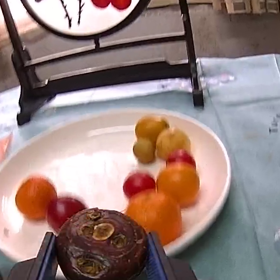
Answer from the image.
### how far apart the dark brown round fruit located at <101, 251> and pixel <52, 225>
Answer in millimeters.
122 mm

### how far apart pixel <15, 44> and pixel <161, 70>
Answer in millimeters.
303 mm

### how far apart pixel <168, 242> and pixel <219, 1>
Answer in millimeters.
925 mm

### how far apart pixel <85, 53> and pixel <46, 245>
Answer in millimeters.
445 mm

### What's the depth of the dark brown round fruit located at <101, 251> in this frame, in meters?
0.103 m

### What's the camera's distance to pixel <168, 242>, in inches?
7.2 in

